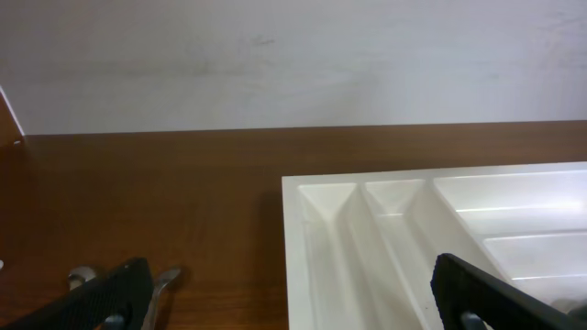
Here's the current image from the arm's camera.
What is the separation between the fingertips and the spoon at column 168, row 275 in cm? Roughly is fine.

~25 cm.

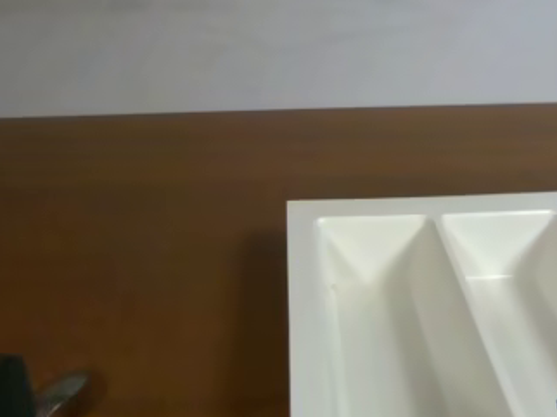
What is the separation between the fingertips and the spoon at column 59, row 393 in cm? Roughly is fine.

~25 cm.

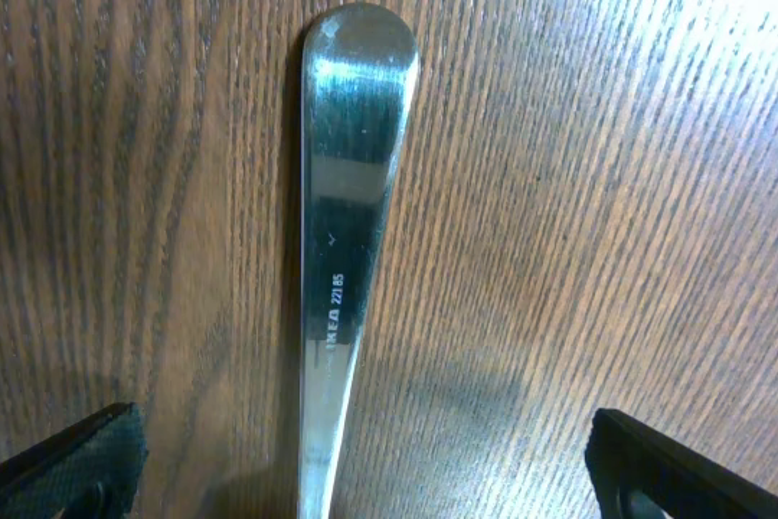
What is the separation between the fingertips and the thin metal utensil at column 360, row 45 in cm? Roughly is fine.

~7 cm.

